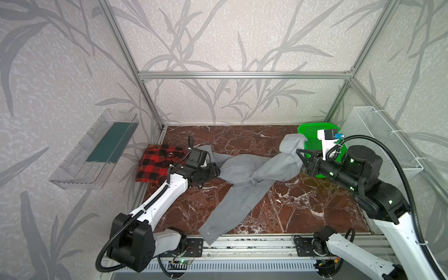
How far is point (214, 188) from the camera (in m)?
0.941
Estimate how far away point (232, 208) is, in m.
0.871
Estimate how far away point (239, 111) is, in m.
1.208
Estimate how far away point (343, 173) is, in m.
0.466
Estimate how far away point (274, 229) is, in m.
0.808
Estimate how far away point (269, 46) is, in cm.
88.2
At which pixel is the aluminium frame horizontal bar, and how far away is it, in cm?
(141, 74), 96.4 cm
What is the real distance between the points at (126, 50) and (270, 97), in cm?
83.1
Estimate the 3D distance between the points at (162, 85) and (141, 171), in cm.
51.7
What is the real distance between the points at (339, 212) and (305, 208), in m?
0.170
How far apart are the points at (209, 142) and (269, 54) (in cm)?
64.1
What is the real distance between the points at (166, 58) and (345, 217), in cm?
123.2
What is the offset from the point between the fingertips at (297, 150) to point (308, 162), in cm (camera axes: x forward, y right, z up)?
-4.4, 2.2, -3.4
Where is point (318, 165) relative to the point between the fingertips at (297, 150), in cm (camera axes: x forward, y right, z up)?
-8.8, 3.3, -3.9
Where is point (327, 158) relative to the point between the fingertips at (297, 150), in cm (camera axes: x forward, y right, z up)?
-10.8, 4.9, -1.6
